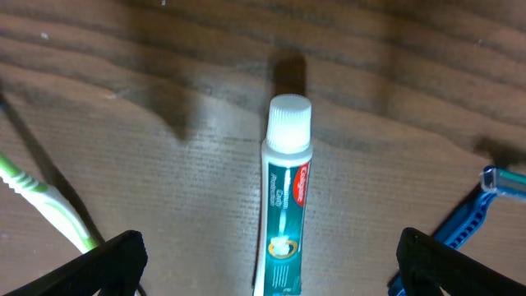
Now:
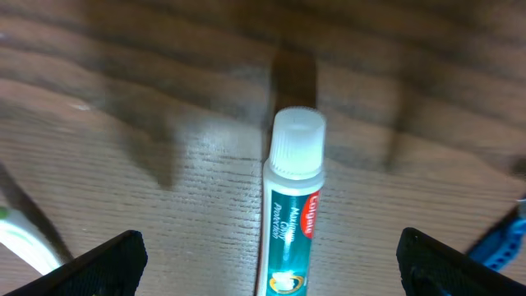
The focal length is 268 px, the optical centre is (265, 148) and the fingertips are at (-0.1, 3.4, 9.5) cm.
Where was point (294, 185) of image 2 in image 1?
[287, 157]
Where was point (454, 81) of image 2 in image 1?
[421, 72]
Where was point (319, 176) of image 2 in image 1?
[307, 150]
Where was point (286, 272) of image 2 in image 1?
[282, 237]
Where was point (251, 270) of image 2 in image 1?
[253, 242]
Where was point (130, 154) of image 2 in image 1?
[148, 137]
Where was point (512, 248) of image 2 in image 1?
[478, 218]
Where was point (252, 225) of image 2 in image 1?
[253, 200]
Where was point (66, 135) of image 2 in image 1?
[96, 120]
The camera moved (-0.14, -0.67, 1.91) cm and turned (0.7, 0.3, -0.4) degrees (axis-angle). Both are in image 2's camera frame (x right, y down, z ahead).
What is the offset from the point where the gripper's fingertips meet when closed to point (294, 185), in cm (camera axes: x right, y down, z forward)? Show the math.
In image 1: (287, 157)
Lens distortion: small
With the camera's turn undone = (287, 157) rotated by (-0.7, -0.3, 0.4) degrees = (286, 160)
Shift in y = 160 - 185 = -25 px
Pixels from centre = 160 - 148 = 12 px
Depth = (focal length * move down - pixels from centre * move ahead) / shift = (268 * (-0.67) - 12 * 1.91) / (-25) = (-179.56 - 22.92) / (-25) = -202.48 / (-25) = 8.1 cm
Right of the camera = (x - centre x) * depth / focal length = (294 - 265) * 8.1 / 268 = 0.9 cm
Down from the camera = (y - centre y) * depth / focal length = (185 - 148) * 8.1 / 268 = 1.1 cm
Offset = (right, down, depth) - fingertips = (0.9, 1.1, 8.1) - (-0.1, 3.4, 9.5) = (1.0, -2.3, -1.4) cm
Between the fingers? no
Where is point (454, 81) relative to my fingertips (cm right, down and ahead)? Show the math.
In image 1: (421, 72)
Lens distortion: small
With the camera's turn undone = (421, 72) rotated by (-0.7, -0.3, 0.4) degrees = (419, 77)
Shift in x = 419 - 454 = -35 px
Pixels from centre = 419 - 265 = 154 px
Depth = (focal length * move right - pixels from centre * move ahead) / shift = (268 * (-0.14) - 154 * 1.91) / (-35) = (-37.52 - 294.14) / (-35) = -331.66 / (-35) = 9.5 cm
Right of the camera = (x - centre x) * depth / focal length = (454 - 265) * 9.5 / 268 = 6.7 cm
Down from the camera = (y - centre y) * depth / focal length = (81 - 148) * 9.5 / 268 = -2.4 cm
Offset = (right, down, depth) - fingertips = (6.7, -2.4, 9.5) - (-0.1, 3.4, 9.5) = (6.8, -5.8, 0.0) cm
Between the fingers? no
